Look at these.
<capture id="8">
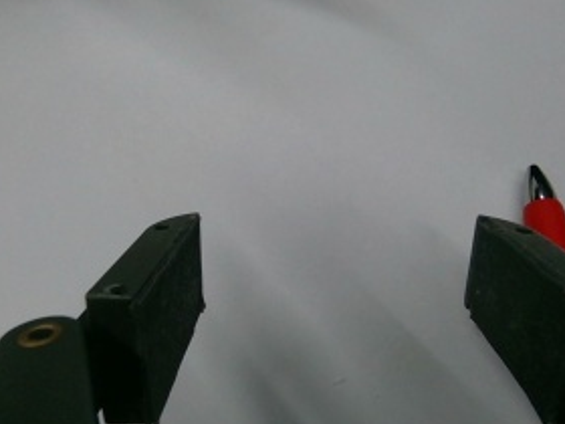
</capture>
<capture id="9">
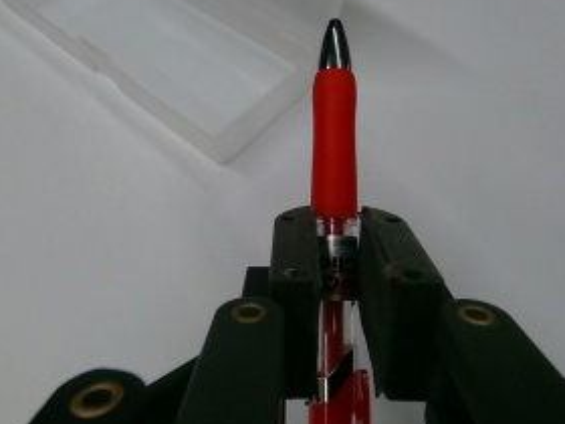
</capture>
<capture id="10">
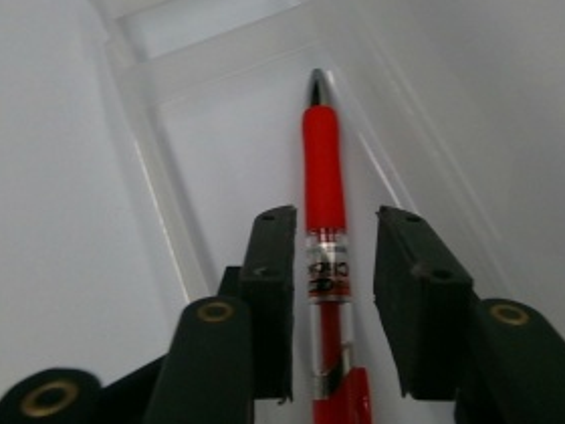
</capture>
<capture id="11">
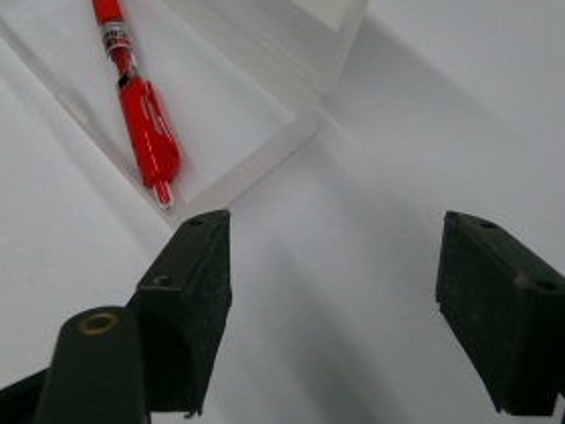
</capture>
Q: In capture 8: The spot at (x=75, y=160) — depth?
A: 16.9 cm.
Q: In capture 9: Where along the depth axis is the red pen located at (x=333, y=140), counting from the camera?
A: 9.3 cm.
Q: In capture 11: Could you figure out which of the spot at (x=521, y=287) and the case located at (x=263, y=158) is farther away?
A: The case located at (x=263, y=158).
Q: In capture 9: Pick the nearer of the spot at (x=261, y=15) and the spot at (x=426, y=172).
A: The spot at (x=426, y=172).
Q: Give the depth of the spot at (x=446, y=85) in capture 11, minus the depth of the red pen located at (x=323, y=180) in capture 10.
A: 5.8 cm.
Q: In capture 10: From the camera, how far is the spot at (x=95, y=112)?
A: 15.0 cm.
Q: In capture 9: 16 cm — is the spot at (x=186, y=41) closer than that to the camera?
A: No.
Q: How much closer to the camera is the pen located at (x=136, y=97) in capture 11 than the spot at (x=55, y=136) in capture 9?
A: 3.2 cm.
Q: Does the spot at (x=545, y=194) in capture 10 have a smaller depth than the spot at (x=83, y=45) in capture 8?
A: Yes.
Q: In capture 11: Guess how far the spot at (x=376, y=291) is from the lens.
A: 15.0 cm.
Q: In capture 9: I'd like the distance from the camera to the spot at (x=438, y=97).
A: 20.8 cm.
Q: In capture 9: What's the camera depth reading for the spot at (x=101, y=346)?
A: 15.9 cm.
